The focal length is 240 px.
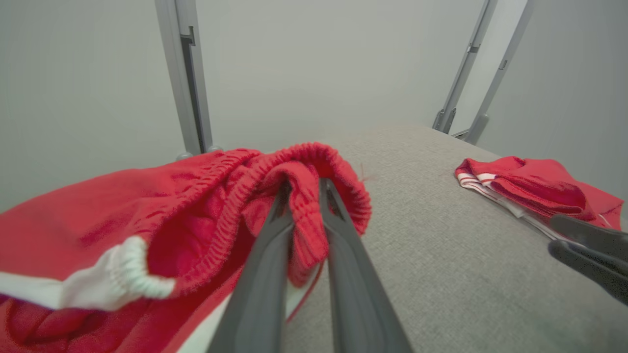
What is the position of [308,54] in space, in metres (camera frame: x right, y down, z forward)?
(-0.012, -0.293, 0.606)

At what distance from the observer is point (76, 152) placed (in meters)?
0.44

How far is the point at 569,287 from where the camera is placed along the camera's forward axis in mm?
205

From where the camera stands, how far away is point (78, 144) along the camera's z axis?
0.44 meters

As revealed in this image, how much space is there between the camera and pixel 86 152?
1.479 feet

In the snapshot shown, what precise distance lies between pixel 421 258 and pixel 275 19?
0.54m

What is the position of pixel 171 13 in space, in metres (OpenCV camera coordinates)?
(-0.255, -0.284, 0.421)

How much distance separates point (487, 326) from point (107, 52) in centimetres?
61.8

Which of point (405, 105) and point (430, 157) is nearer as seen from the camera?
point (430, 157)

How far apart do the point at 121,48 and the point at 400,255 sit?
53.7 cm

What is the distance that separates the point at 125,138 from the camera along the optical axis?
47.7cm

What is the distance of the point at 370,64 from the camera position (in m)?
0.72

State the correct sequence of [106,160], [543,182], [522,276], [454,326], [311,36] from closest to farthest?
1. [454,326]
2. [522,276]
3. [543,182]
4. [106,160]
5. [311,36]

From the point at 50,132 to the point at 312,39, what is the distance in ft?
1.85

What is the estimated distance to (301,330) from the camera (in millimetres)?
154

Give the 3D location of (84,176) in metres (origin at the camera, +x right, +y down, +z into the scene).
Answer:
(-0.461, 0.012, 0.466)

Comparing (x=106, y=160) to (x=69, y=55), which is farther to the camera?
(x=106, y=160)

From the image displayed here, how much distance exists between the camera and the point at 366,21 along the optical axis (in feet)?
2.10

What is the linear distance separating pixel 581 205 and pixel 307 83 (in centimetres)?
57.5

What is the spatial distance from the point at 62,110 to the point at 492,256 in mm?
660

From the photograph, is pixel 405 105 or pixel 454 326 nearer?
pixel 454 326

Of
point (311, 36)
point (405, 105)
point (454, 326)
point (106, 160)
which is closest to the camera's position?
point (454, 326)

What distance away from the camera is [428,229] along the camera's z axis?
23.9 centimetres
